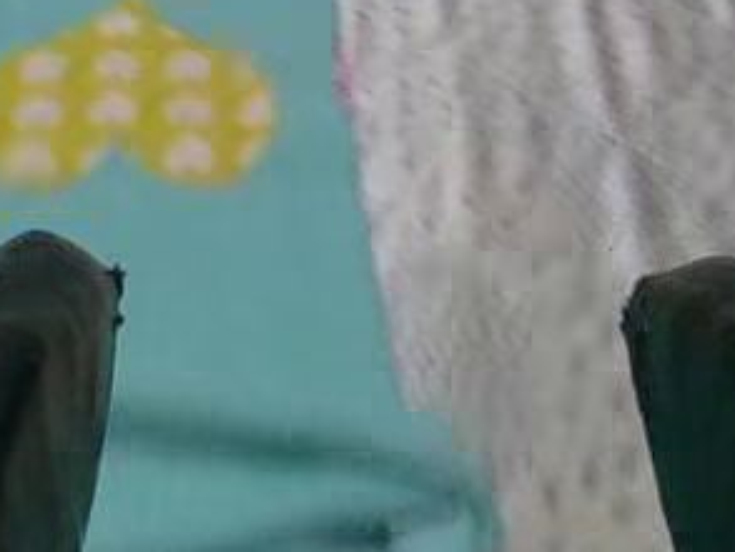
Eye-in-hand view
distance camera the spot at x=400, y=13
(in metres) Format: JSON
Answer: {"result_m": 0.476}
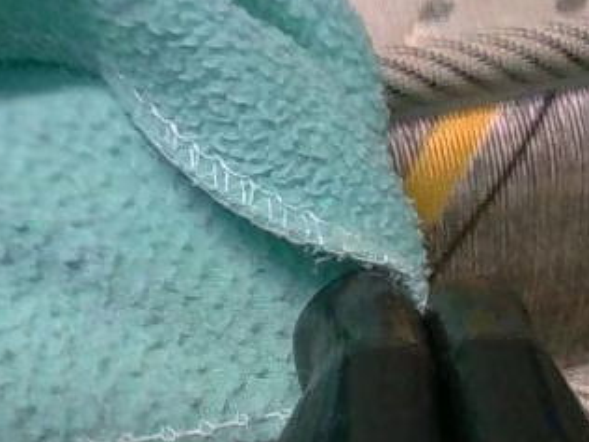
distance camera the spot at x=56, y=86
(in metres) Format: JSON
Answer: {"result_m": 0.100}
